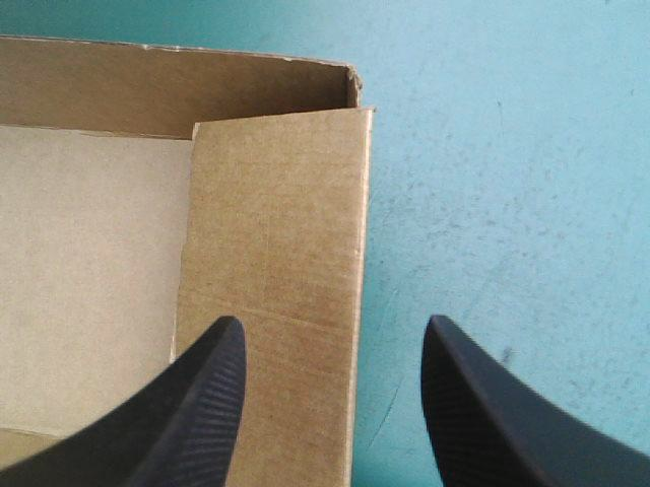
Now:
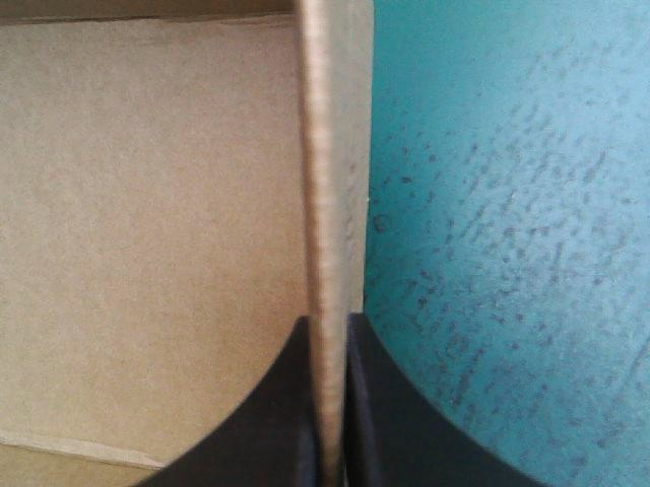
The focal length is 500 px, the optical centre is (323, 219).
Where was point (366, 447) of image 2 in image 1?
on the gripper
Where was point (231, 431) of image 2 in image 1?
on the gripper
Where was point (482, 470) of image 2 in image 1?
on the gripper
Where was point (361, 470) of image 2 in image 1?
on the gripper
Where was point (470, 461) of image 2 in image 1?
on the gripper
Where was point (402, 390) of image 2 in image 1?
on the gripper
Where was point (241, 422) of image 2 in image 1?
on the gripper
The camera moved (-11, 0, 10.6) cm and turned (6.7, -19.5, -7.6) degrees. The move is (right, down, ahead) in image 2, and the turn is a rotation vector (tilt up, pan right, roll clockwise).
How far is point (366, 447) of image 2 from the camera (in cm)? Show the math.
Same point in image 1: it moves with the camera, so can't triangulate
Depth by eye ~ 6.9 cm
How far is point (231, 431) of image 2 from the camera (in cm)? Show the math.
Same point in image 1: it moves with the camera, so can't triangulate
Depth by eye ~ 7.3 cm
